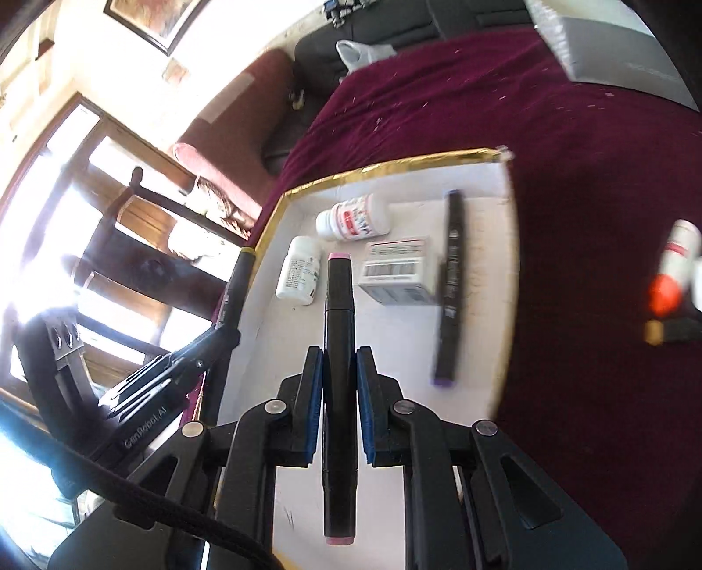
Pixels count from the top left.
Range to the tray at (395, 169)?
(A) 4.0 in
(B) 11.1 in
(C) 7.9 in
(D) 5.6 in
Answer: C
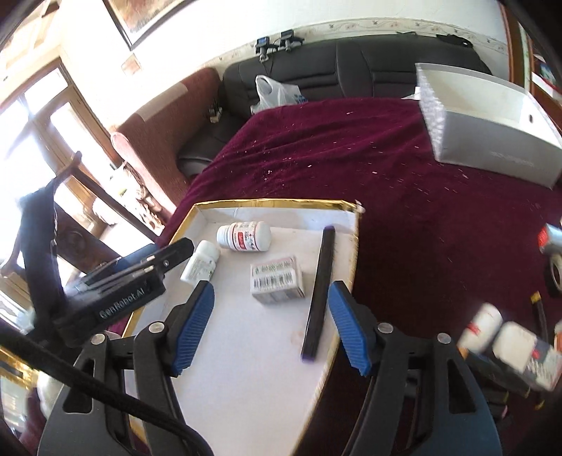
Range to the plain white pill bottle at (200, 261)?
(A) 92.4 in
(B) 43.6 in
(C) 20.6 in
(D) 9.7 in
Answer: D
